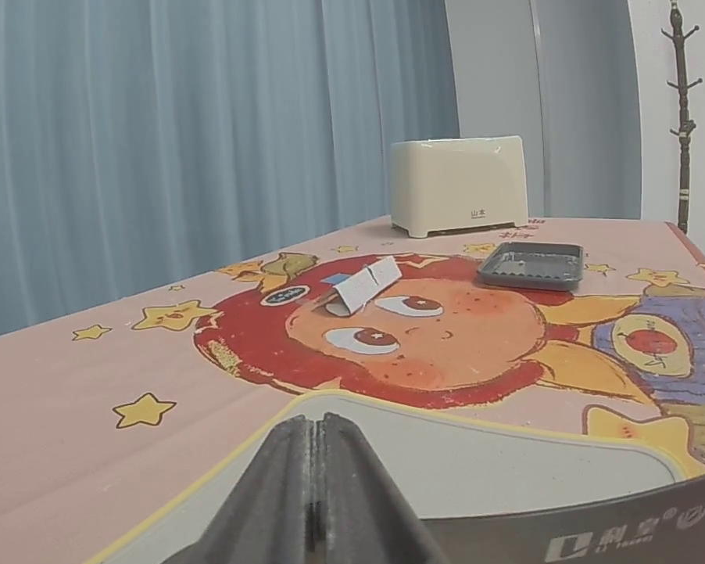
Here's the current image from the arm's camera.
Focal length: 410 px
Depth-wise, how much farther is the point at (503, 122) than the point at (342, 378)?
2420 mm
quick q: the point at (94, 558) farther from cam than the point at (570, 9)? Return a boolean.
False
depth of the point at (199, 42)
966 mm
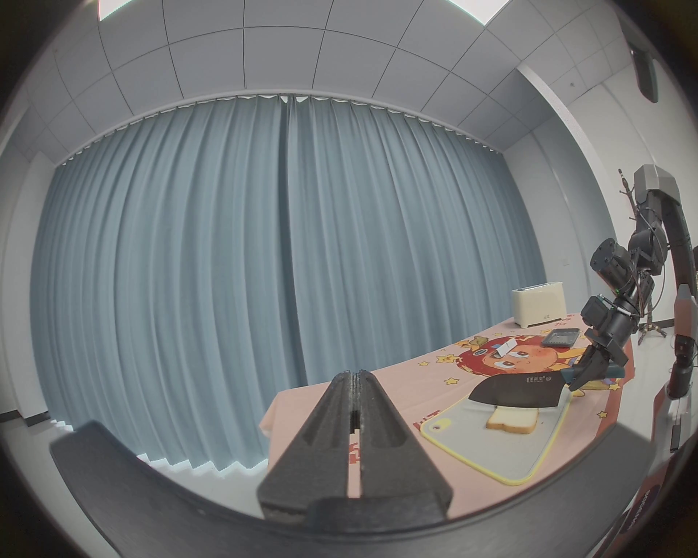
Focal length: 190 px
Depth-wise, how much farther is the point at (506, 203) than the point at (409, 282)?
658 mm
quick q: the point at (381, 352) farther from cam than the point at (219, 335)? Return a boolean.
True
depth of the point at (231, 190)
1007 mm
